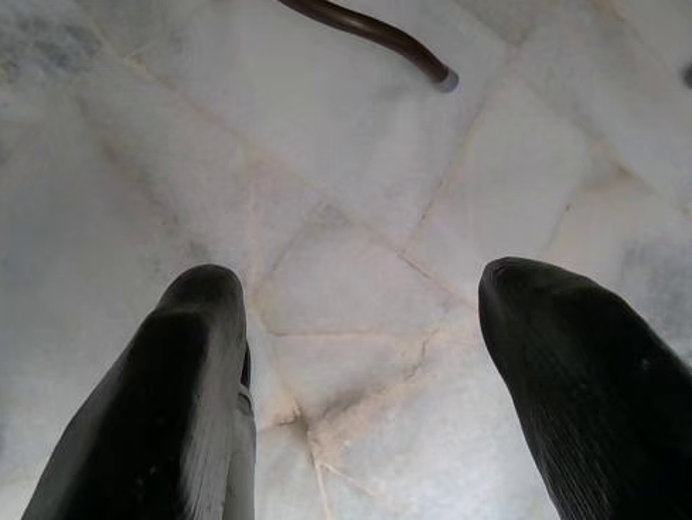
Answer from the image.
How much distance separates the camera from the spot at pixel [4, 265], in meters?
0.584 m.
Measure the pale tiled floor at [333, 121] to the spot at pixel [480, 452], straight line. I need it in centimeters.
41.4 cm.
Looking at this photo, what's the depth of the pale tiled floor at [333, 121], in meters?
0.654 m.
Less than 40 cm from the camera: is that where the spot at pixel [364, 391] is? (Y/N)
N.
